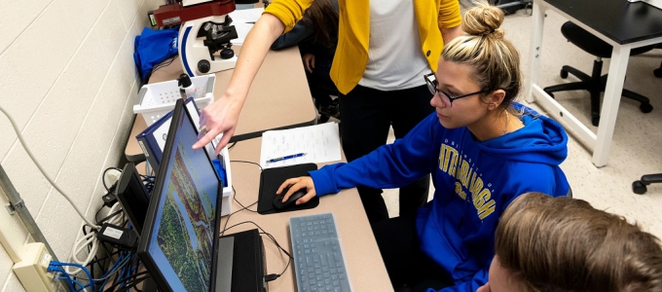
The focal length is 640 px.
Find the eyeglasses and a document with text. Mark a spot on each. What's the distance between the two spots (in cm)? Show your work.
Eyeglasses: at (443, 94), depth ≈ 152.1 cm
Document with text: at (300, 145), depth ≈ 187.3 cm
Gap across the image ≈ 37.4 cm
Depth gap = 187.3 - 152.1 = 35.2 cm
Total distance = √(gap across the image² + depth gap²) = √(37.4² + 35.2²) = 51.4 cm
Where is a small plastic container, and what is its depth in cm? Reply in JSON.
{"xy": [170, 94], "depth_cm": 200.8}
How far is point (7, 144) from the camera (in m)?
1.333
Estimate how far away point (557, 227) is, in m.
1.037
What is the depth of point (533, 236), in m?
1.049
